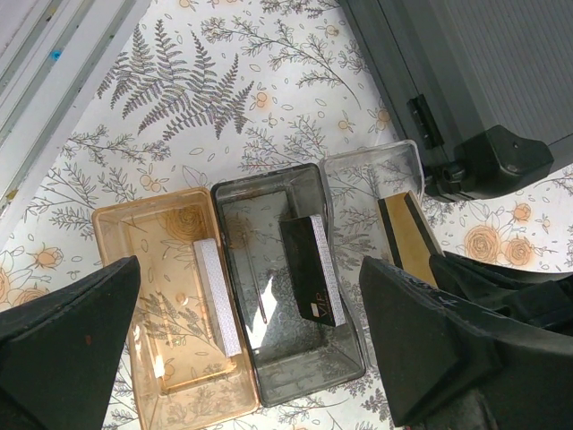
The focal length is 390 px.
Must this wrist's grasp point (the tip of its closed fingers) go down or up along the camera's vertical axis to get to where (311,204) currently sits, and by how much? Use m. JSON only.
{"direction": "up", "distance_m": 0.028}

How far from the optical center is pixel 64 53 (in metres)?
0.314

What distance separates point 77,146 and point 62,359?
0.267m

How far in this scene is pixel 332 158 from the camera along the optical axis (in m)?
0.282

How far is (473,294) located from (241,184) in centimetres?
16.0

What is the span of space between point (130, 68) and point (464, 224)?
1.108 feet

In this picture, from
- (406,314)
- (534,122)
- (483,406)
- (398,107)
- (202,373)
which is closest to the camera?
(483,406)

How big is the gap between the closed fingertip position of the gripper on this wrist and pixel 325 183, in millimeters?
145

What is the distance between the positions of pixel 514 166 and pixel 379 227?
0.120 m

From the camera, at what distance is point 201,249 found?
270 mm

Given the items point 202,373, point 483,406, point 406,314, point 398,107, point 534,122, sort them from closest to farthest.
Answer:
1. point 483,406
2. point 406,314
3. point 534,122
4. point 202,373
5. point 398,107

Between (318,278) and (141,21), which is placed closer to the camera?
(318,278)

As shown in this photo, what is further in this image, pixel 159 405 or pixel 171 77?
pixel 171 77

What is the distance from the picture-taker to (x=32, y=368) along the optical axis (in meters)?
0.073

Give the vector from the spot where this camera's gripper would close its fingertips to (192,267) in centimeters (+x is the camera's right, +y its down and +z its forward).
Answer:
(-6.7, 2.4, 17.4)

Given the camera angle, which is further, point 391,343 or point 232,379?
point 232,379

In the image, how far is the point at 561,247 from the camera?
407 mm

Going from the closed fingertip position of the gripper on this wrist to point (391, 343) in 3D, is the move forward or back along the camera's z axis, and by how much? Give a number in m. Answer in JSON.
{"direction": "back", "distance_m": 0.029}

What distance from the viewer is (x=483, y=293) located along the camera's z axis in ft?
0.675

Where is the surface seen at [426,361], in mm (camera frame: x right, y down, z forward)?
(34, 36, 96)

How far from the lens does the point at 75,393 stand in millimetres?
91

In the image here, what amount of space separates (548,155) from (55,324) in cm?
31.5

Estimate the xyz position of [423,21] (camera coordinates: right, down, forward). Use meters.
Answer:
(0.097, -0.138, 0.283)

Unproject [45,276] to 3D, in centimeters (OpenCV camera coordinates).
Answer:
(-19.4, 4.9, 29.3)

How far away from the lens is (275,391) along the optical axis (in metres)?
0.282

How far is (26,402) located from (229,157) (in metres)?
0.276

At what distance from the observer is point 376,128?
0.367 metres
